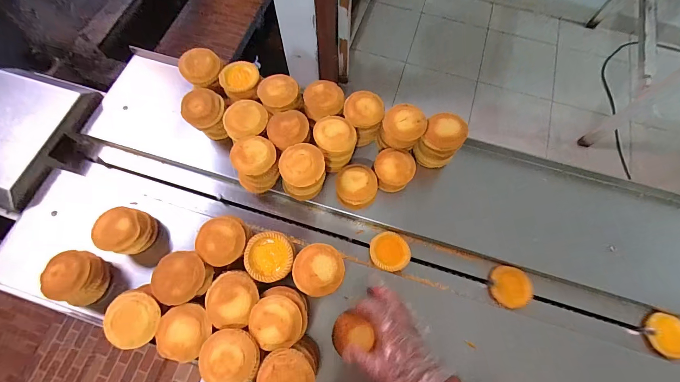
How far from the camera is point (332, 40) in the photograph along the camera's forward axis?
1277 mm

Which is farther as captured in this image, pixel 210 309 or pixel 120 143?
pixel 120 143

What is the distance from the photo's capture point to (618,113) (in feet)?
4.83

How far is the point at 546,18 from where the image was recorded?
1.69m

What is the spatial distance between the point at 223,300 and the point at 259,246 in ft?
0.28

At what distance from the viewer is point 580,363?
1.585 ft

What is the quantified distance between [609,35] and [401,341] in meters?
2.02

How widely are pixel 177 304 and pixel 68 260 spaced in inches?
7.44

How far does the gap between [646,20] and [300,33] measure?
1.42 metres

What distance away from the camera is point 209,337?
409 mm

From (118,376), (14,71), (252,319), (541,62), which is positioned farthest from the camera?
(541,62)

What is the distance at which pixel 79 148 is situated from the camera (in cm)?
60.8

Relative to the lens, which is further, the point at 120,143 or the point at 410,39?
the point at 410,39

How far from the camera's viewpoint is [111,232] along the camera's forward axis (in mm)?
474

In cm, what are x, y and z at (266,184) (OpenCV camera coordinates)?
(-12.7, -1.1, 53.0)

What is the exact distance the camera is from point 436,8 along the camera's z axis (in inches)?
67.76

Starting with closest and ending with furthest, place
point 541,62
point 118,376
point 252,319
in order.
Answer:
point 252,319 → point 118,376 → point 541,62

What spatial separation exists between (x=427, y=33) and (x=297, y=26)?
790mm

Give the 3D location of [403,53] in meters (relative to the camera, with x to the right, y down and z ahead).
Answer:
(0.345, -0.752, 1.677)

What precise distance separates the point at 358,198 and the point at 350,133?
11.0 centimetres

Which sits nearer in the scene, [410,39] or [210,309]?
[210,309]

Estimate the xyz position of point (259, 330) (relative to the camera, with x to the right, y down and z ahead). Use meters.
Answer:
(-0.109, 0.187, 0.413)

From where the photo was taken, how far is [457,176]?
76.4 centimetres
